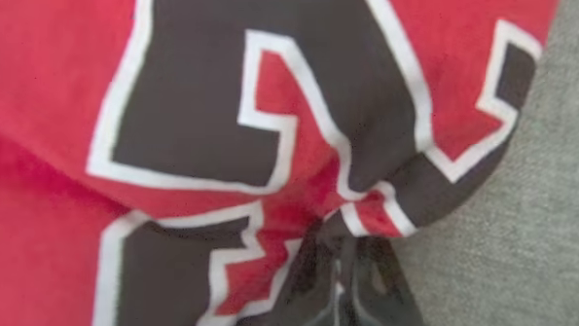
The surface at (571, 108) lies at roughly 94 millimetres from the camera.
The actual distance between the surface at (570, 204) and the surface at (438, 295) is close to 34 millimetres.
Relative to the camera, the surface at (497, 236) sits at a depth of 94 millimetres.
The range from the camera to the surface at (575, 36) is 96 millimetres.
